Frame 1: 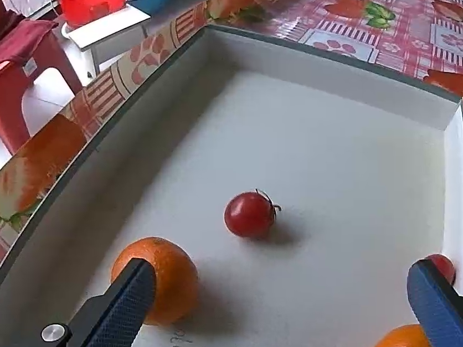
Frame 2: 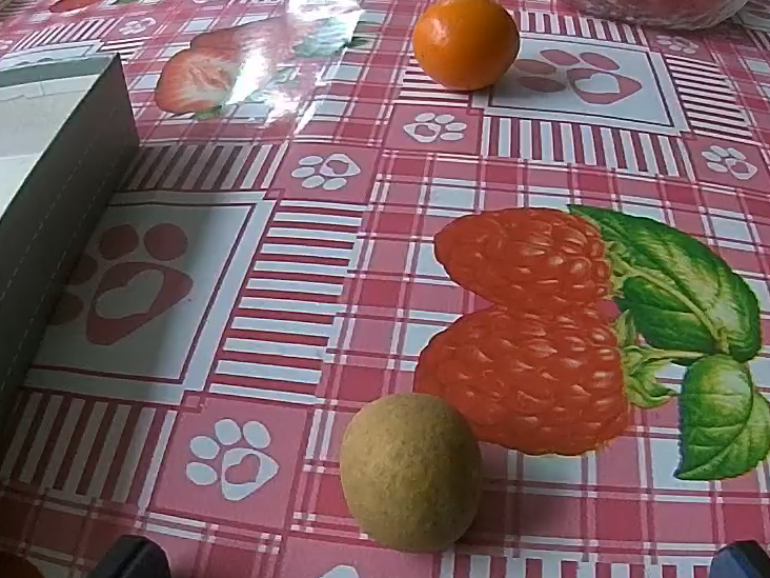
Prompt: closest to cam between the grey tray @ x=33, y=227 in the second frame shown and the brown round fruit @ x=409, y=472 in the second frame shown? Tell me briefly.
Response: The nearer one is the brown round fruit.

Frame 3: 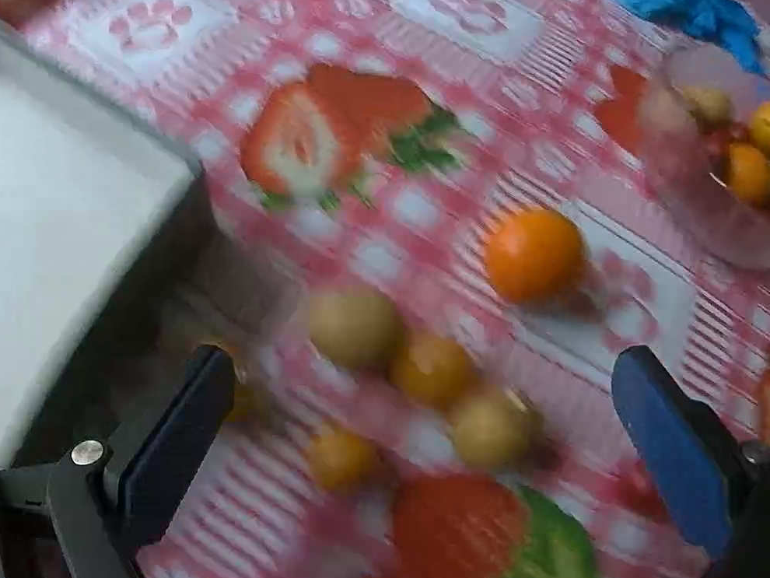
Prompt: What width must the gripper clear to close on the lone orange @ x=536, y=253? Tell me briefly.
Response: Looks like 3.4 centimetres.

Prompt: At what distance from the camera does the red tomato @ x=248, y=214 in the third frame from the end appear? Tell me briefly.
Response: It's roughly 16.1 centimetres from the lens.

